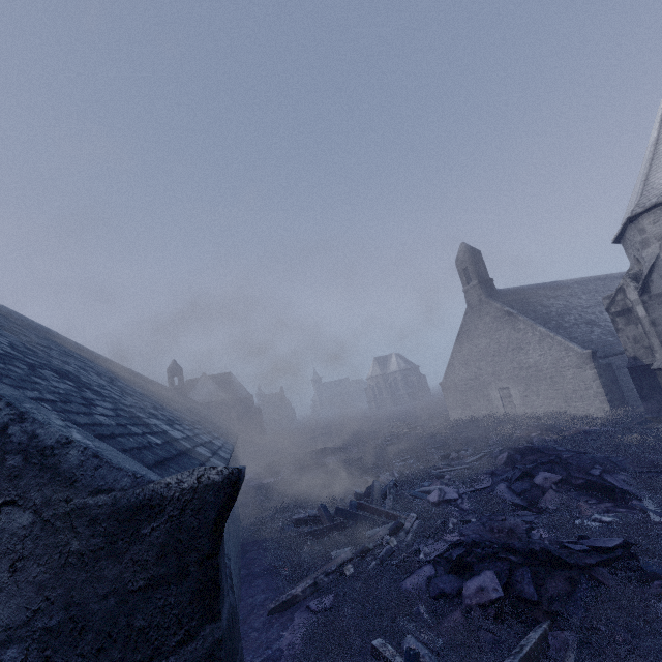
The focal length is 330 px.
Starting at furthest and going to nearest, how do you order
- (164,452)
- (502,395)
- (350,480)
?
(502,395), (350,480), (164,452)

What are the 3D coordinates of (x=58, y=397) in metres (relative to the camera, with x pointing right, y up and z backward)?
(-3.01, -0.74, -3.66)

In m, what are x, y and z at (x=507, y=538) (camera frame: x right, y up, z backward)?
(3.34, -3.93, -6.28)

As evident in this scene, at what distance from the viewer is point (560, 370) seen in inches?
731

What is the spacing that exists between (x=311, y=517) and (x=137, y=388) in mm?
6830

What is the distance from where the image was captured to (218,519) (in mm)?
1730

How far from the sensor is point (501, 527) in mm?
6582

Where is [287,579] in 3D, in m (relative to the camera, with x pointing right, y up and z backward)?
(-0.91, -5.13, -6.83)

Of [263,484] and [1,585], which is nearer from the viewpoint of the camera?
[1,585]

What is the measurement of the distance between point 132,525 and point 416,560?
6166 mm

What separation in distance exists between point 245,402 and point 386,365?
38.4 m

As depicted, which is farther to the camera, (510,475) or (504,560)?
(510,475)

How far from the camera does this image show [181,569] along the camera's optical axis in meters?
1.60

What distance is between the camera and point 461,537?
6.82 metres

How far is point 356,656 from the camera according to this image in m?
4.21

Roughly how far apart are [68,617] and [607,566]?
6826 millimetres

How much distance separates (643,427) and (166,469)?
1555 cm

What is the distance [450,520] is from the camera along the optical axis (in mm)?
7582

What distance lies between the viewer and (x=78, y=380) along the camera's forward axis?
551 cm

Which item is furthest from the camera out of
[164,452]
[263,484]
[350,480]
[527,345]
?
[527,345]

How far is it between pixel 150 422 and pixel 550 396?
2123cm

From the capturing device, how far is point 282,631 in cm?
566

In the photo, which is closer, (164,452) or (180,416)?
(164,452)
